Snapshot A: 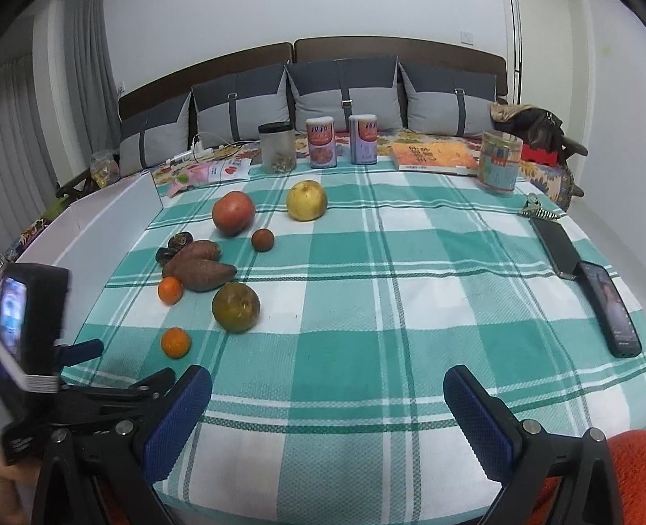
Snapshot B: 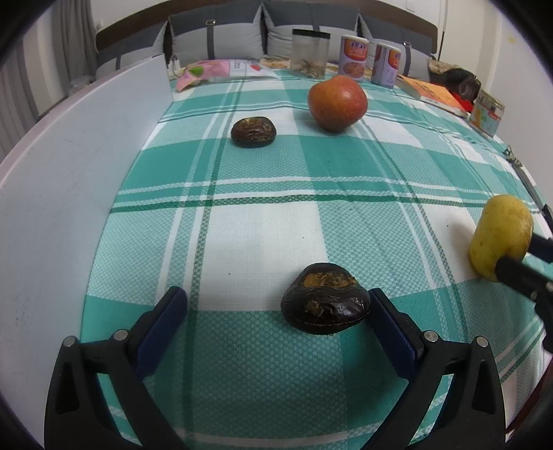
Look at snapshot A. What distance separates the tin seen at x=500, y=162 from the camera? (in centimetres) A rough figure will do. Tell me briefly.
43 cm.
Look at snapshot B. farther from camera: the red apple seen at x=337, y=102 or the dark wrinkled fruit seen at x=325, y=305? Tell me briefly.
the red apple
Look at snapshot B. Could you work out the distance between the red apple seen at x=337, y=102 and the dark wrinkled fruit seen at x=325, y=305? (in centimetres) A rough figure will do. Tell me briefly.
Looks like 19 cm.
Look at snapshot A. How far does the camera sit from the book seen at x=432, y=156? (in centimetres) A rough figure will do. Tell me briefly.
Approximately 59 cm.
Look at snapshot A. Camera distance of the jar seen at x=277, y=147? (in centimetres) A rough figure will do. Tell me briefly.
60 cm, roughly.
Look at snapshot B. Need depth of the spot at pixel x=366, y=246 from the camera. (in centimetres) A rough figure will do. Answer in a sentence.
I'd estimate 13 cm.
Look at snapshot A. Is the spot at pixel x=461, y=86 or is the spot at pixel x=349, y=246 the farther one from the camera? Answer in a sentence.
The spot at pixel x=461, y=86, it's more distant.
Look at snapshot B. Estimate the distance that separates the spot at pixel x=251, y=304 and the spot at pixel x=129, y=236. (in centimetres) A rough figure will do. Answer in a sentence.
It comes to 11 cm.
